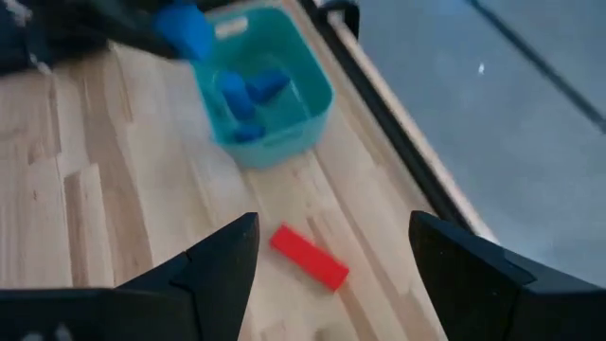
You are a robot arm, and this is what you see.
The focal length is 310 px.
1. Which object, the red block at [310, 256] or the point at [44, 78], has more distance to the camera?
the point at [44, 78]
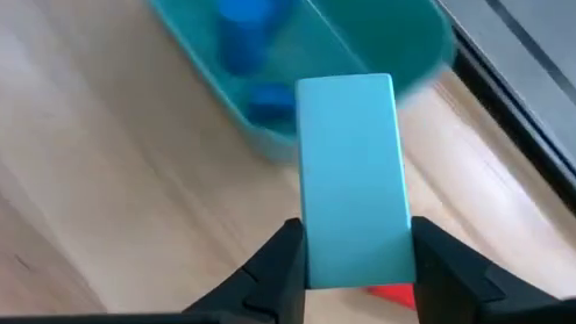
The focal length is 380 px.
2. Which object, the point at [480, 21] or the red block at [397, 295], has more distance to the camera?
the point at [480, 21]
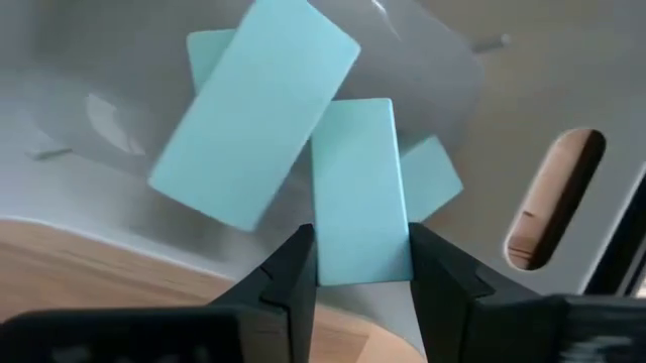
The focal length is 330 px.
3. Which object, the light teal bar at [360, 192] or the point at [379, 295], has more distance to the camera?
the point at [379, 295]
